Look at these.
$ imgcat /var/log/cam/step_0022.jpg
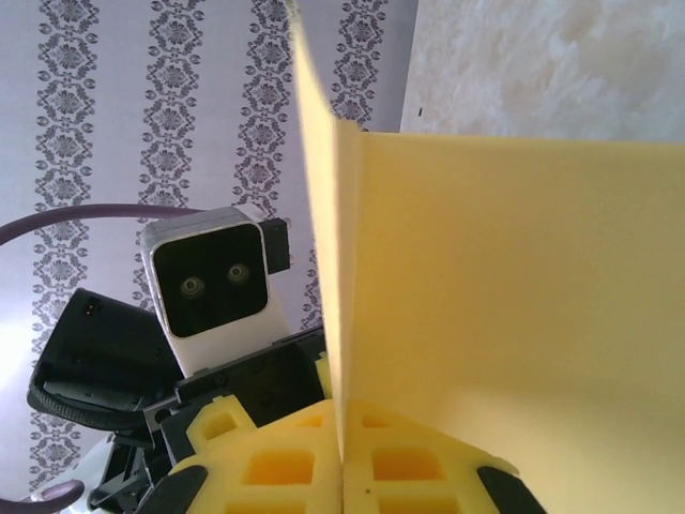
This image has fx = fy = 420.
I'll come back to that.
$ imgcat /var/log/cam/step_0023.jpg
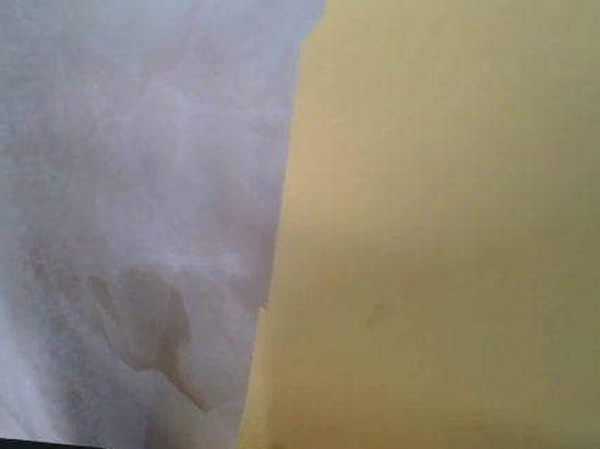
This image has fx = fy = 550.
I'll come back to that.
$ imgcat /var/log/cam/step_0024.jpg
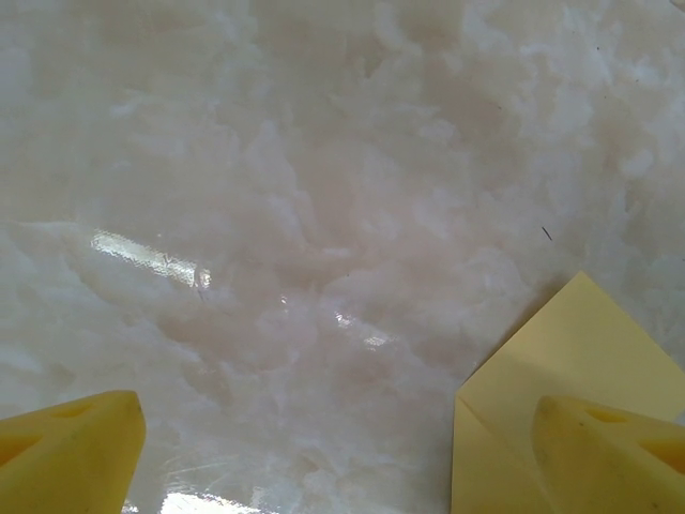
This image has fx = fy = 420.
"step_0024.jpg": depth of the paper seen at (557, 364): 9.4 inches
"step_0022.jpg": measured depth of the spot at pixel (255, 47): 23.7 inches
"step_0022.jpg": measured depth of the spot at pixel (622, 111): 10.1 inches
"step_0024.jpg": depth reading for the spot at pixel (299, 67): 8.2 inches
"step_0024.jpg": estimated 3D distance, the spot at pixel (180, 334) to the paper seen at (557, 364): 8.1 inches
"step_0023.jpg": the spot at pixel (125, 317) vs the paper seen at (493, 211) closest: the paper seen at (493, 211)
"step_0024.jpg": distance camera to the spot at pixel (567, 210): 9.6 inches
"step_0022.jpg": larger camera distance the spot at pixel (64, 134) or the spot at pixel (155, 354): the spot at pixel (64, 134)
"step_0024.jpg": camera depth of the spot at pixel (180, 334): 7.7 inches
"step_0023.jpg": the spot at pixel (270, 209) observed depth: 3.1 inches
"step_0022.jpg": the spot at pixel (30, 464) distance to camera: 26.1 inches
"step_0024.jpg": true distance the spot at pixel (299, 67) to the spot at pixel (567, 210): 6.7 inches
